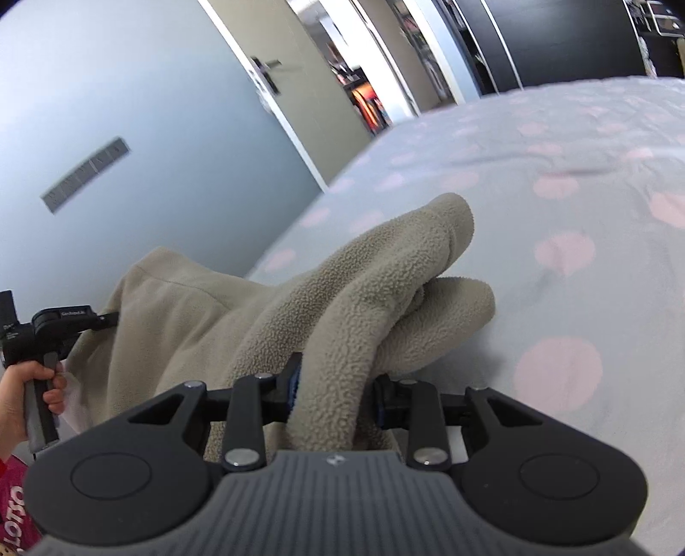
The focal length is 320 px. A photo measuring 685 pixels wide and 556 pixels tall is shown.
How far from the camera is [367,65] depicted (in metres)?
2.649

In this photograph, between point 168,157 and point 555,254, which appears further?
point 168,157

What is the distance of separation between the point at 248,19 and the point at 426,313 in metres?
1.980

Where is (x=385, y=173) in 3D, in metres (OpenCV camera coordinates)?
(0.109, -0.266, 0.707)

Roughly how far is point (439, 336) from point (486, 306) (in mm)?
30

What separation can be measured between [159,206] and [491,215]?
1.243m

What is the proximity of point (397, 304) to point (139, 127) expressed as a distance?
143.9cm

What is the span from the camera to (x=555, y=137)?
45.3 centimetres

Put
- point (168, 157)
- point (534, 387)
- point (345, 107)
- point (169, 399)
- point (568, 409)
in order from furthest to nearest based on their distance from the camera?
point (345, 107)
point (168, 157)
point (534, 387)
point (568, 409)
point (169, 399)

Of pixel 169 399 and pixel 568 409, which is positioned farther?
pixel 568 409

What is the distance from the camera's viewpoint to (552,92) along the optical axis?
644mm

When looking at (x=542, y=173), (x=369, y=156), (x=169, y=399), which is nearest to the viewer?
(x=169, y=399)

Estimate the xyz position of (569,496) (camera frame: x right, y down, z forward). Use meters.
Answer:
(0.043, 0.039, 0.038)

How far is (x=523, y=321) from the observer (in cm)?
24.7

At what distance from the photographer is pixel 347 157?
1.905 meters

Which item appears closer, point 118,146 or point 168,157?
point 118,146

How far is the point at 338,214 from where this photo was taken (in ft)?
2.129

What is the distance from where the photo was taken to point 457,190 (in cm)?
48.0

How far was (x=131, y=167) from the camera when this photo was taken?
1.046m

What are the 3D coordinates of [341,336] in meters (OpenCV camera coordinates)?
(0.001, 0.016, 0.107)

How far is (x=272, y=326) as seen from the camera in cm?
13.3

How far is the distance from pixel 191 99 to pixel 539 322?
156.7 cm

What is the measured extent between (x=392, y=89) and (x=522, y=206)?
305.3cm
